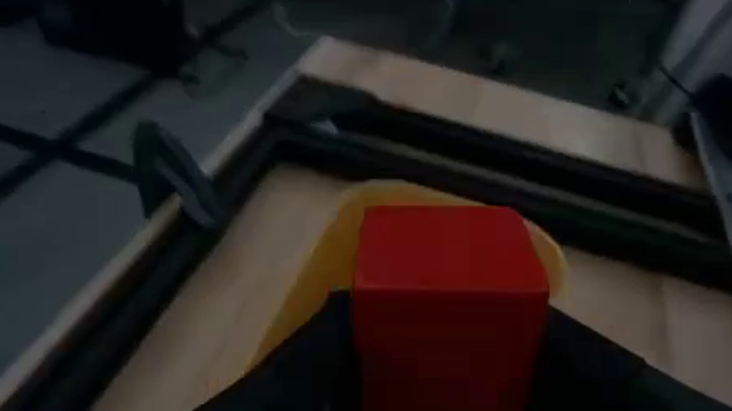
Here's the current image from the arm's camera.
Question: Which object, the red cube seen at (450,309) or the spot at pixel (556,199), has more distance to the camera? Tell me briefly.
Answer: I think the spot at pixel (556,199).

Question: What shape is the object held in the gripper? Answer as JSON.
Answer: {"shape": "cube"}

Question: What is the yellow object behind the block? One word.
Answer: Bowl

Question: For this image, is the camera closer to the spot at pixel (498,395) or not, when compared with the spot at pixel (204,141)? Reply YES or NO.
Answer: YES

Question: closer one? the spot at pixel (500,32) / the spot at pixel (176,166)
Tell me briefly.
Answer: The nearer one is the spot at pixel (176,166).

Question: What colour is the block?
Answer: Bright red

Question: The spot at pixel (435,261) is how far from the camera? Tell me briefly.
Answer: Estimated at 8.7cm.

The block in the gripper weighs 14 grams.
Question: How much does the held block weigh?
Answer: The held block weighs 14 grams.

